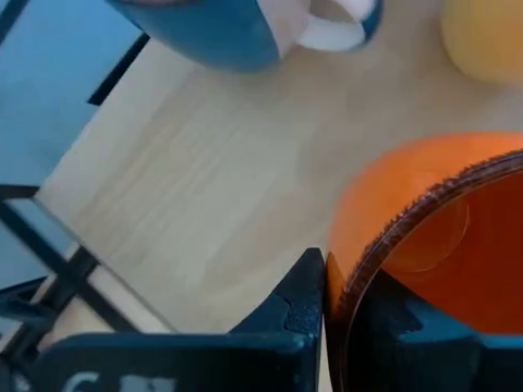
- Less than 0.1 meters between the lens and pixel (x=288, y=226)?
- no
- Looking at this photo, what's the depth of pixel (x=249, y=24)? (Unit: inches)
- It's about 5.6 inches away.
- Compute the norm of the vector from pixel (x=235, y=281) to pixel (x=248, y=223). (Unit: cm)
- About 3.6 centimeters.
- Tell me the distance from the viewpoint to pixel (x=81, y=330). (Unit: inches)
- I'd estimate 16.1 inches.
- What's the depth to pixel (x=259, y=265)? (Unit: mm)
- About 212 millimeters.
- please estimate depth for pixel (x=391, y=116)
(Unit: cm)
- About 19.4 centimeters.
